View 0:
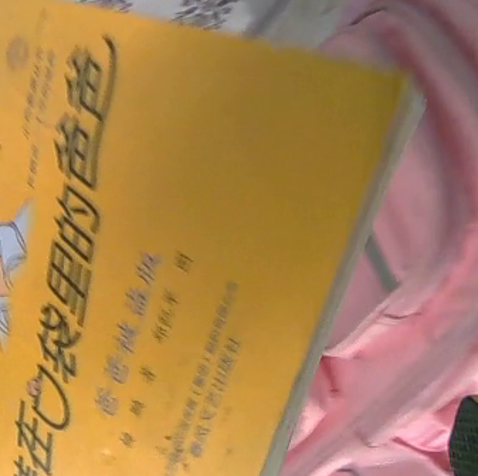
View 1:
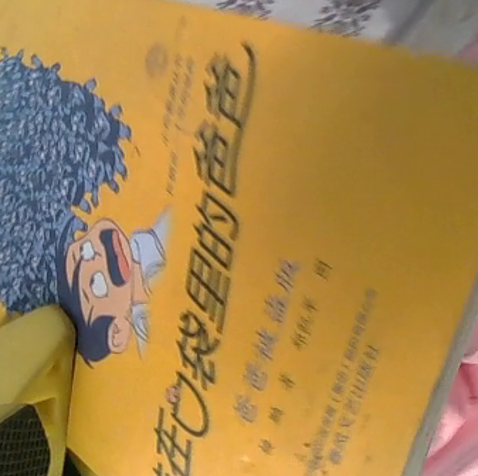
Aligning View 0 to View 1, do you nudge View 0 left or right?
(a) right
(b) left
a

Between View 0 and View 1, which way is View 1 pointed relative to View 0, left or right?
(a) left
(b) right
a

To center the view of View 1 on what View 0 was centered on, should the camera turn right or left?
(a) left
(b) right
b

